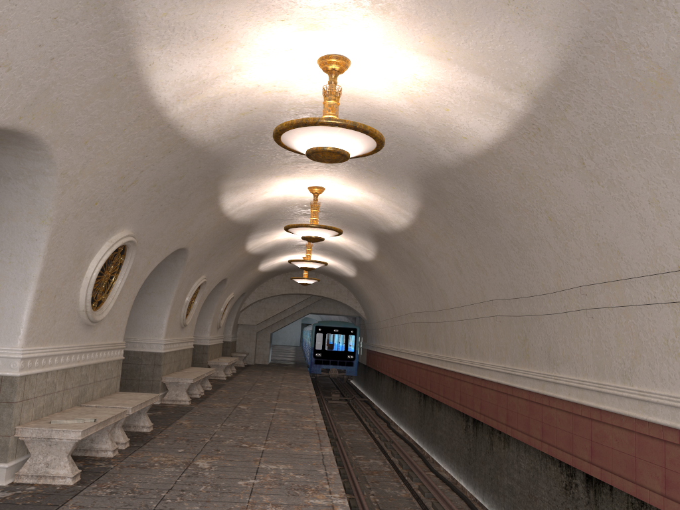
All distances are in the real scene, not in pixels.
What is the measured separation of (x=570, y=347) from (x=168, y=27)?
5.11 meters

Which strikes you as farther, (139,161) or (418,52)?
(139,161)

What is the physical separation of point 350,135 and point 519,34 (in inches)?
60.3

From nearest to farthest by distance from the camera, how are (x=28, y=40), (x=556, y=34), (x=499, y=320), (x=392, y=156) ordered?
(x=28, y=40)
(x=556, y=34)
(x=392, y=156)
(x=499, y=320)

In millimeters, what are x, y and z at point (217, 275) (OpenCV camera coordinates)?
(-3061, 523, 14715)

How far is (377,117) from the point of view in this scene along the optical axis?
21.7 feet

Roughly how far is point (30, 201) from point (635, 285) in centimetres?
533

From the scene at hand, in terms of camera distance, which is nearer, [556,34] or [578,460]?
[556,34]

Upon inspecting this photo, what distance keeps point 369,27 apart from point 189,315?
9.98 m

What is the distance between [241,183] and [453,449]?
644 centimetres

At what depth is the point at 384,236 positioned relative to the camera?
12.3 m

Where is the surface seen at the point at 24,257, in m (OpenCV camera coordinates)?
(-2.94, 0.03, 5.49)

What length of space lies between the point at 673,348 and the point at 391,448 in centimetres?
975

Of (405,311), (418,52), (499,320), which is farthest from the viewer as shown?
(405,311)

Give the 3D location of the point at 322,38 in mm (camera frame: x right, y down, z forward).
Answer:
(-148, -1828, 4965)

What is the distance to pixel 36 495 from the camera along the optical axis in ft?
16.7

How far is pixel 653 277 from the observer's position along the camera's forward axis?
481 centimetres

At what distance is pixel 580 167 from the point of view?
5042 millimetres

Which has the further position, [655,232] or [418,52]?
[418,52]

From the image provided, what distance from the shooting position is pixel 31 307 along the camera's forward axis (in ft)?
18.3

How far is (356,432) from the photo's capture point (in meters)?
16.3

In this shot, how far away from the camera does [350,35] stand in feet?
16.1

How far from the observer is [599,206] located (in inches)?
202
